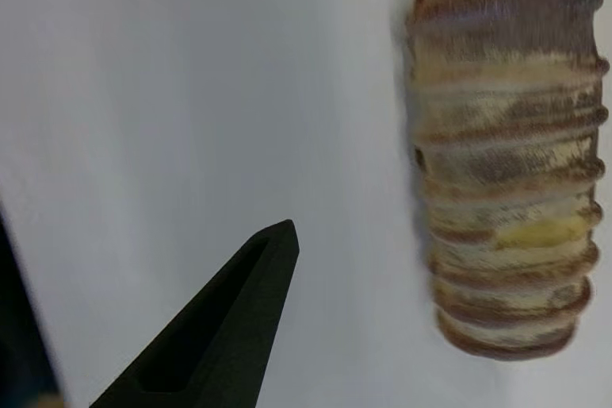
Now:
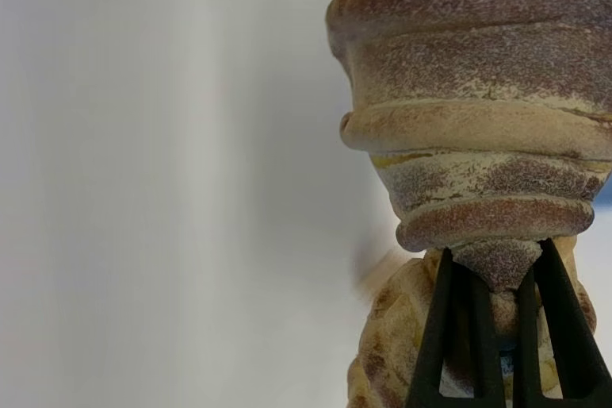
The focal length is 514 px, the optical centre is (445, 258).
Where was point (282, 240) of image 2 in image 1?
out of view
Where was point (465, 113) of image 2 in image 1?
moved
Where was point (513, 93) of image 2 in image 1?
moved
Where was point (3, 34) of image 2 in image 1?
out of view
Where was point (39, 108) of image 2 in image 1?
out of view
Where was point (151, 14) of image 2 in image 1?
out of view
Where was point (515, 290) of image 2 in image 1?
moved
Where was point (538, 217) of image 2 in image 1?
moved
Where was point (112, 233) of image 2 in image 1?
out of view
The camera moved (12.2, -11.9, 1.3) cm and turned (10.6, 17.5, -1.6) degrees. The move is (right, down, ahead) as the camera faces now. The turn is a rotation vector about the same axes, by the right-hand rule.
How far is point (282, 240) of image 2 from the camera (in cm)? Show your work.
In image 1: out of view, so can't triangulate
Estimated depth: about 26.2 cm
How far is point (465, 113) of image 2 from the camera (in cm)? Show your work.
In image 1: it moved, so can't triangulate
Estimated depth: about 9.9 cm
